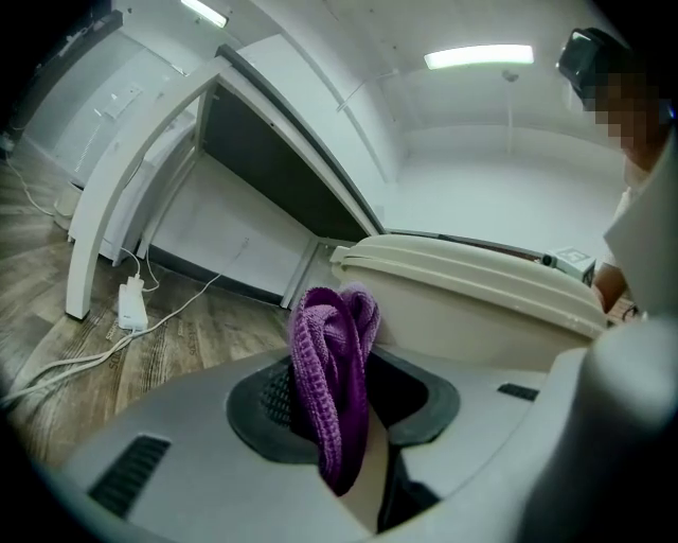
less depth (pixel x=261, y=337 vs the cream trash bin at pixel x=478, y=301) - The cream trash bin at pixel x=478, y=301
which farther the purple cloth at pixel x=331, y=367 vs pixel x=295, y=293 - Pixel x=295, y=293
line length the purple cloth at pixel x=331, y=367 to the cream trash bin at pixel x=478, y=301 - 9.7 cm
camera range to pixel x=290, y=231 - 130.3 cm
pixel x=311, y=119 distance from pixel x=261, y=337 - 171.5 cm
